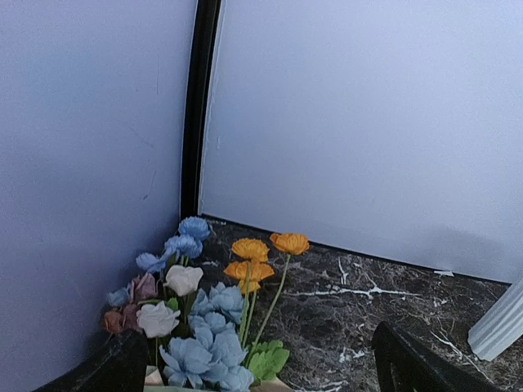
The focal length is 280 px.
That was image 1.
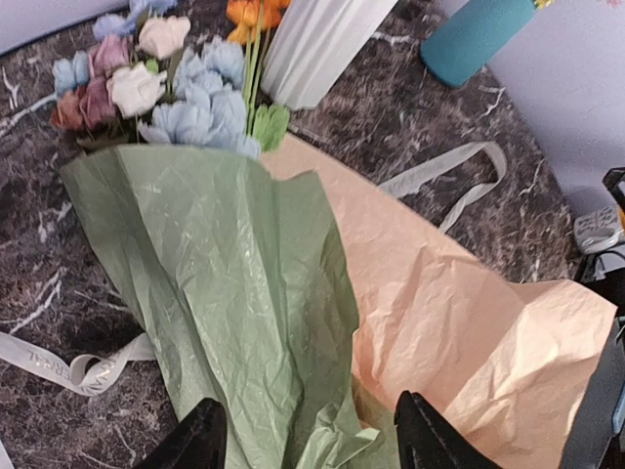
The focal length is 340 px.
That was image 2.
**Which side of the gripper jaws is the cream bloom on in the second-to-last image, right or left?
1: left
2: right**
1: left

